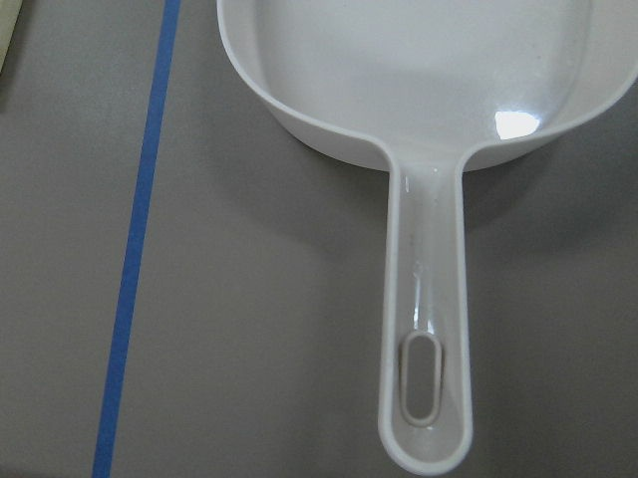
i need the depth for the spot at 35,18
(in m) 0.263m
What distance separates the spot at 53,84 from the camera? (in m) 0.256m
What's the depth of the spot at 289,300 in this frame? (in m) 0.234m
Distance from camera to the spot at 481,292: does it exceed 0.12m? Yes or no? Yes
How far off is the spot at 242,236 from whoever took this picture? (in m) 0.240m
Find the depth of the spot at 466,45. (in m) 0.251m
